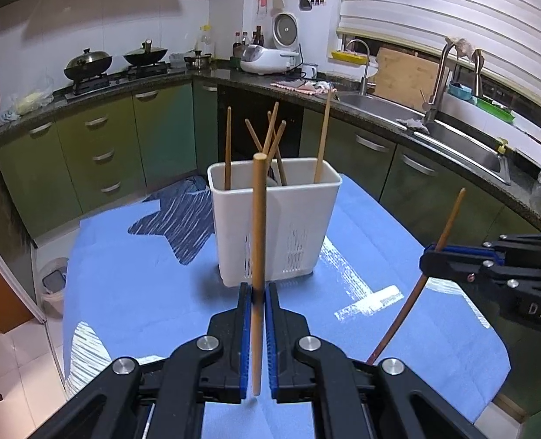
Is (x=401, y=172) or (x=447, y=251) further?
(x=401, y=172)

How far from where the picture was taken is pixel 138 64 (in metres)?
1.352

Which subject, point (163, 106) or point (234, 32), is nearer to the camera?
point (163, 106)

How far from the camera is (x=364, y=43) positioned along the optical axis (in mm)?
1215

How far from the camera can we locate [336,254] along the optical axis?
42.3cm

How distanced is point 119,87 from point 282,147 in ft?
3.180

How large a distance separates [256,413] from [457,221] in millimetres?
797

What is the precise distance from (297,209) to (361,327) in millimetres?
179

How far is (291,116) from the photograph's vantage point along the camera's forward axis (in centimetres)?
105.7

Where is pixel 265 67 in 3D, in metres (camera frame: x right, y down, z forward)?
(-0.021, -0.852, 1.326)

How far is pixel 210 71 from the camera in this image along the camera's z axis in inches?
59.74

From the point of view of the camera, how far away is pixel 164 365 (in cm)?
6.7

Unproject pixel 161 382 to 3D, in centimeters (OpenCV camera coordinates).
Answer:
(-2.9, 4.4, 5.9)

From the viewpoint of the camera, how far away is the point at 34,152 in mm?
968

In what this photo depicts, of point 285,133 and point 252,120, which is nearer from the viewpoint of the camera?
point 285,133

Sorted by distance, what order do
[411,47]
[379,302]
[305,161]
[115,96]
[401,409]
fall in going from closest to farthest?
[401,409]
[305,161]
[379,302]
[411,47]
[115,96]

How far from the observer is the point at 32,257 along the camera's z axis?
1.101 metres

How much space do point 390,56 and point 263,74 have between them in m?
0.716

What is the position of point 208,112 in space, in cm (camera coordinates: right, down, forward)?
(-35.9, -63.7, 147.5)

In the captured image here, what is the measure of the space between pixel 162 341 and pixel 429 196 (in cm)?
83.0

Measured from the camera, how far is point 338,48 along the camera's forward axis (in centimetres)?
134.8

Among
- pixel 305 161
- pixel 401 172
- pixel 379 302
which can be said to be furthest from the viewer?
pixel 401 172

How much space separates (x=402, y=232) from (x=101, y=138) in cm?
151.1
